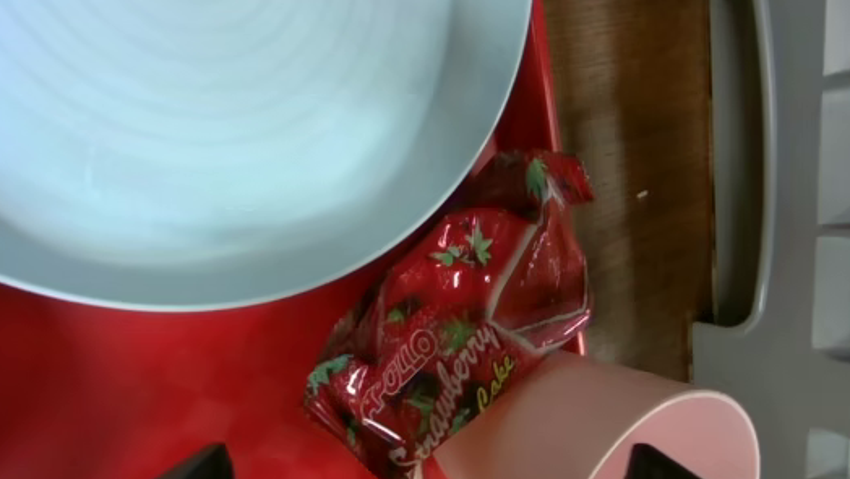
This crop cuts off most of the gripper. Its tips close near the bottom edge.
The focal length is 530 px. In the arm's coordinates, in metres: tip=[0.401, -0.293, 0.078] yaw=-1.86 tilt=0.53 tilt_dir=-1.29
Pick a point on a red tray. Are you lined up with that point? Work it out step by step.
Red tray: at (73, 395)
Spot straight below the gripper: (358, 394)
Offset right in the image: about -0.066 m
Offset up in the image: about -0.005 m
Image right, in the arm's axes = (cos(yaw), sin(yaw)) = (cos(-1.86), sin(-1.86)) = (-0.285, -0.958)
Image up, in the arm's axes = (-sin(yaw), cos(yaw)) = (0.958, -0.285)
Move = offset right * image right + offset up * image up = -0.066 * (-0.285, -0.958) + (-0.005) * (0.958, -0.285) = (0.014, 0.065) m
Target = tip + move = (0.401, -0.293) + (0.014, 0.065) = (0.415, -0.228) m
Length of the move = sqrt(0.014^2 + 0.065^2) = 0.066 m
Lined up (within 0.02 m)? 0.066 >= 0.02, so no
